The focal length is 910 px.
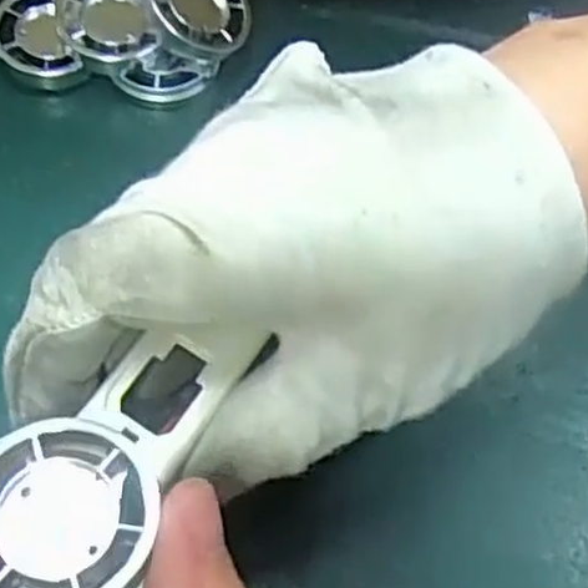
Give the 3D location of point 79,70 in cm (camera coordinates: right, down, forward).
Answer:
(-7.2, -7.5, 30.1)

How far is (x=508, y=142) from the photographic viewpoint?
0.194 metres

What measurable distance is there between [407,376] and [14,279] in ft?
0.456

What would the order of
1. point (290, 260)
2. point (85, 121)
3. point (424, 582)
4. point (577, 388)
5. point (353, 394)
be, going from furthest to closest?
point (85, 121)
point (577, 388)
point (424, 582)
point (353, 394)
point (290, 260)

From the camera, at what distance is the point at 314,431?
0.194 m

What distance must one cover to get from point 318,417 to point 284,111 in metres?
0.067

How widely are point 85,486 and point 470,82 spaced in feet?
0.387

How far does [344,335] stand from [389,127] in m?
0.045

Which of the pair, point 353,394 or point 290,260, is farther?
point 353,394

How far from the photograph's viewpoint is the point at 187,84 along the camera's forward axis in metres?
0.303

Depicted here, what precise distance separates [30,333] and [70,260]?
0.016m

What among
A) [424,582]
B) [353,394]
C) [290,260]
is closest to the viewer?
[290,260]

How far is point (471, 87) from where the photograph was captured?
20.1cm

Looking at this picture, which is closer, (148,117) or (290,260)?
(290,260)

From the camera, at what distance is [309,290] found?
0.174m

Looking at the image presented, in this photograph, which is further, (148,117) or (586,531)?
(148,117)

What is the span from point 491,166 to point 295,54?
0.058 m

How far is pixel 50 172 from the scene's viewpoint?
0.297 m

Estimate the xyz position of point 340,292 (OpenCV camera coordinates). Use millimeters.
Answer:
(9, 0, 175)

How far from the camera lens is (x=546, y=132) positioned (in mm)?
196

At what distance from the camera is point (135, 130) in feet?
0.998

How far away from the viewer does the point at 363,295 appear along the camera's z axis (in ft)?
0.581

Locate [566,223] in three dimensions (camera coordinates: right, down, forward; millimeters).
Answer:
(58, -15, 196)
